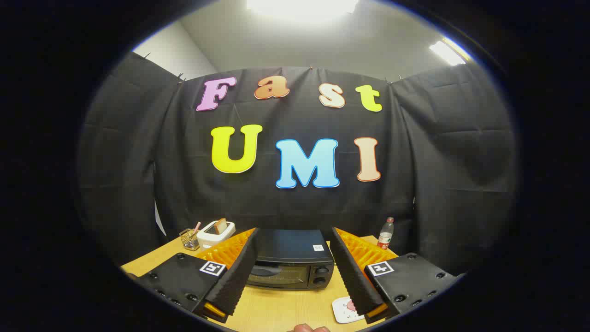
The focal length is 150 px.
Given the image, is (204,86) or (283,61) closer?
(204,86)

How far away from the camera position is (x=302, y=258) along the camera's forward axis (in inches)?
13.70

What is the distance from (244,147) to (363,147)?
743mm

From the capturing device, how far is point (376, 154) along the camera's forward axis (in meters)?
0.911

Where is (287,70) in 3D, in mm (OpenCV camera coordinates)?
(-86, -921, 930)

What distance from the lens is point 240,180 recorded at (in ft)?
2.693

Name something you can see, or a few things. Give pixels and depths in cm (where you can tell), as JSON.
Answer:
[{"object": "black toaster oven", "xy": [292, 260], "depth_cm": 33.8}, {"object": "wooden table", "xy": [277, 309]}, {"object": "white pop-up toaster", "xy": [213, 237], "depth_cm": 45.6}, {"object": "small white plate", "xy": [345, 310]}, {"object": "plastic bottle", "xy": [385, 234], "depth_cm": 54.4}, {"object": "wire pen holder", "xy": [189, 239]}]

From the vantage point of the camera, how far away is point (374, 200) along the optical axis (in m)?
0.879

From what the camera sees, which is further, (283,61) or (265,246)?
(283,61)

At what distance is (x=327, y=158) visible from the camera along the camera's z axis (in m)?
0.879

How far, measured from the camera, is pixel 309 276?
12.92 inches

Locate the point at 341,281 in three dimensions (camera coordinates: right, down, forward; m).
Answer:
(0.158, 0.468, 0.398)

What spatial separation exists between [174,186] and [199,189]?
0.700 ft

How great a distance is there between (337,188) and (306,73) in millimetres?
1021

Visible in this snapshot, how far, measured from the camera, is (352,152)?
90.4cm

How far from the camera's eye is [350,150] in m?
0.904

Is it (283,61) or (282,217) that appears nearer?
(282,217)

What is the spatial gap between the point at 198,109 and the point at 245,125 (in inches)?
16.84
